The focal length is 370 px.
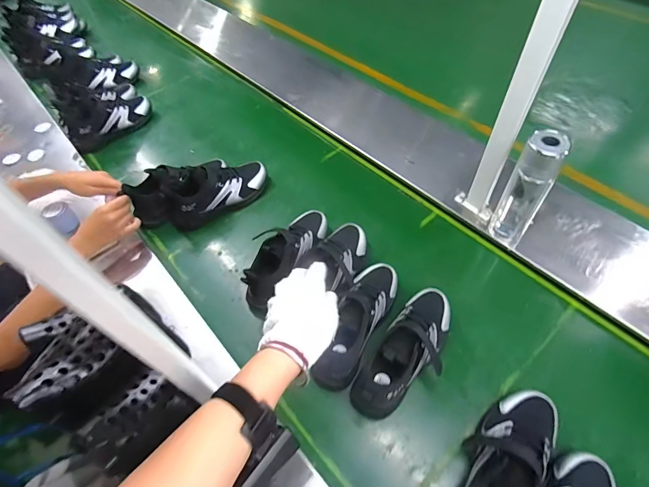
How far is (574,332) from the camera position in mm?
687

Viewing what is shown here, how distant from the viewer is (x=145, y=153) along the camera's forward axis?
1.172 meters

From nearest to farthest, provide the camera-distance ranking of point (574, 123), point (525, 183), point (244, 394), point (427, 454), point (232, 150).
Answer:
point (244, 394), point (427, 454), point (525, 183), point (232, 150), point (574, 123)

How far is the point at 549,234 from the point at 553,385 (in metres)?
0.324

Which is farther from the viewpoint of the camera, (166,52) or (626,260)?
(166,52)

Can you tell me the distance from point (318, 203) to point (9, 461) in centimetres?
139.5

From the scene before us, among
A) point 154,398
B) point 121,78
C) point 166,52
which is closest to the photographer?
point 154,398

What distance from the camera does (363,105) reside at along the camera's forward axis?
1078mm

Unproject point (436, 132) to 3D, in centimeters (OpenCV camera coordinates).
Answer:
(29.2, -28.9, 96.2)

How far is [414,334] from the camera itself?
60.4 cm

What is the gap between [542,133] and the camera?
0.623 meters

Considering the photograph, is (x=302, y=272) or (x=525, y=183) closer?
(x=302, y=272)

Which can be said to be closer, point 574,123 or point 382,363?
point 382,363

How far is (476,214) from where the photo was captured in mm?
845

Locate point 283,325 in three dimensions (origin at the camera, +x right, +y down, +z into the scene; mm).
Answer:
(-47, 93, 419)

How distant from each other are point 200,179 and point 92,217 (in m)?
0.233

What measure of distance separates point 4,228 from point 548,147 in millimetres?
709

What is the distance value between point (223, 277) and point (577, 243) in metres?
0.767

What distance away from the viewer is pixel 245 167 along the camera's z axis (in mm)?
938

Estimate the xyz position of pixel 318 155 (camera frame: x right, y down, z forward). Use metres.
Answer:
(-0.018, -0.245, 1.025)

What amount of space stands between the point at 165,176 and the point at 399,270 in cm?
59.6

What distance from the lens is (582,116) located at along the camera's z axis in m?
2.254

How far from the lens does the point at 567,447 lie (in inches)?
23.86
